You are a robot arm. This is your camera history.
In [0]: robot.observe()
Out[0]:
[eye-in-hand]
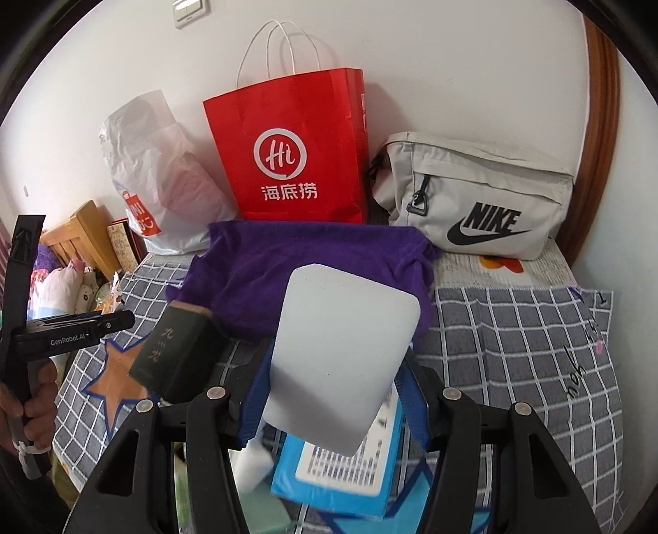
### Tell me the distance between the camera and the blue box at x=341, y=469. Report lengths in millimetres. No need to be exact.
about 148 mm

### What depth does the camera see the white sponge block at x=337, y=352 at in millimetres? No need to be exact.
about 94 mm

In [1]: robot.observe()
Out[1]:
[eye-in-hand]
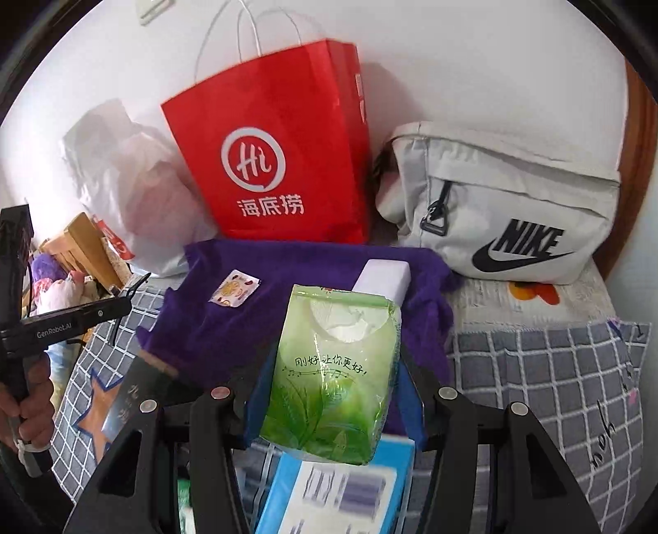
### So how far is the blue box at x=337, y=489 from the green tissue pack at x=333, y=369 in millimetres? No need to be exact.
about 104 mm

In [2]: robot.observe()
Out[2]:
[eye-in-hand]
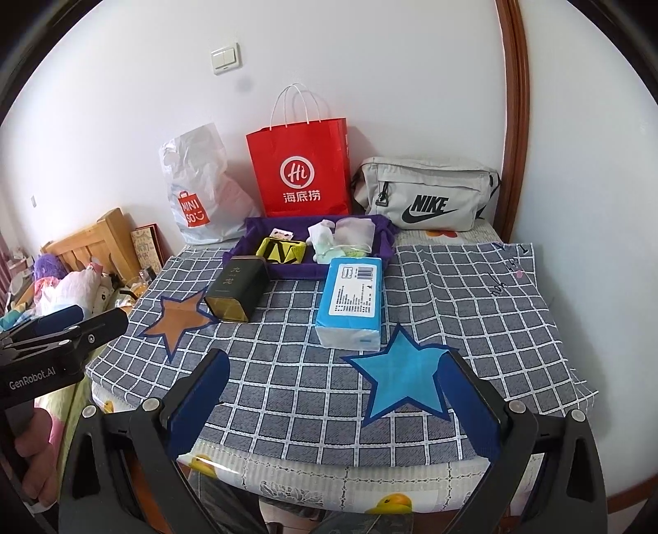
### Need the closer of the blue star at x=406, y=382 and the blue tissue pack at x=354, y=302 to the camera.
the blue star

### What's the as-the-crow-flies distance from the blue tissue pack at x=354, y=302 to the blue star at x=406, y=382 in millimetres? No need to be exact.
about 135 mm

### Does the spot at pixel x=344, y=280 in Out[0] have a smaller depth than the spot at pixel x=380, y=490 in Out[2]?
yes

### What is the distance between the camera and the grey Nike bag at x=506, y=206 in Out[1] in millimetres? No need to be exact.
about 212 mm

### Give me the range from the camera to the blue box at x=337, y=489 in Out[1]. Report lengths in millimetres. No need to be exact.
about 122 mm

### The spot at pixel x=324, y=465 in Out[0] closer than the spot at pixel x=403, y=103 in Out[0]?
yes

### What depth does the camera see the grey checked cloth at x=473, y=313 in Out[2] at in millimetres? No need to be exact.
about 388 mm

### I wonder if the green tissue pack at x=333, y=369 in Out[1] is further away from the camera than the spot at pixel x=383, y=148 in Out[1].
no

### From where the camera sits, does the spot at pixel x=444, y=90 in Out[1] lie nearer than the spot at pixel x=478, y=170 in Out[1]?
no

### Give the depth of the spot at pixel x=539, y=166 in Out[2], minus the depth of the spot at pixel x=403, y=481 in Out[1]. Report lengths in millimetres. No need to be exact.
339 mm

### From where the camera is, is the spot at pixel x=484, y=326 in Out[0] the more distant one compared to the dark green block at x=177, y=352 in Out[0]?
yes

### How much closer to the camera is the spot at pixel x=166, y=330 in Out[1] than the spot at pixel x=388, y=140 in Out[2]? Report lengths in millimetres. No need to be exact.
336 mm

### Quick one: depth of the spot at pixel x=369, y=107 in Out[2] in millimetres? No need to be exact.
about 554 mm

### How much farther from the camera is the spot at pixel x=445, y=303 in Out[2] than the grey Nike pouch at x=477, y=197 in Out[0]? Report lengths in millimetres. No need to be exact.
98 mm

